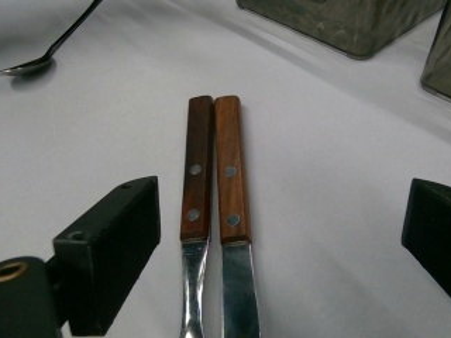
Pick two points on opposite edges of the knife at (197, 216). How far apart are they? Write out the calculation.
True size ≈ 1.3 cm
Edge pixels: (182, 216), (210, 217)
Size in the image = √((210 − 182)² + (217 − 216)²) = 28 px
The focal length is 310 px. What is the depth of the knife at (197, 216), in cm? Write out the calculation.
Depth = focal length × true size ÷ size in the image = 310 × 1.3 ÷ 28 = 14.4 cm
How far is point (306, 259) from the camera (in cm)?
12.9
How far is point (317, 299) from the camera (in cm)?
11.9
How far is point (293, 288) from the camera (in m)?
0.12
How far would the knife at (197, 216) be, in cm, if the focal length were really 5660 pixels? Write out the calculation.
Depth = focal length × true size ÷ size in the image = 5660 × 1.3 ÷ 28 = 262.8 cm
